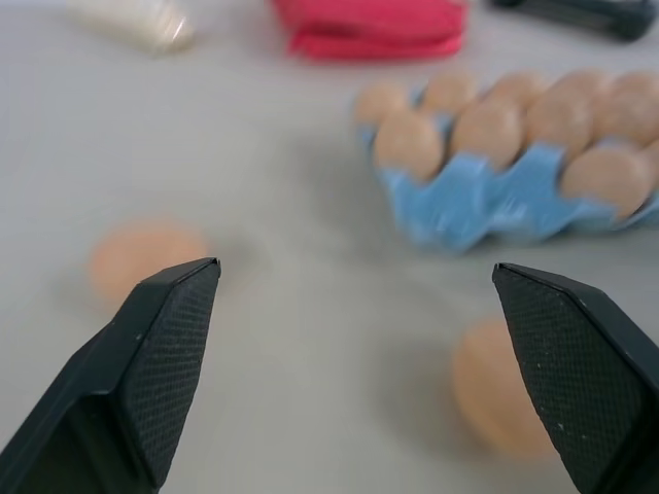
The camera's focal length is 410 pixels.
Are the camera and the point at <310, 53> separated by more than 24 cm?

Yes.

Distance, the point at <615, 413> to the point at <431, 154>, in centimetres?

~18.0 cm.

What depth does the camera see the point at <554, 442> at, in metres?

~0.075 m.

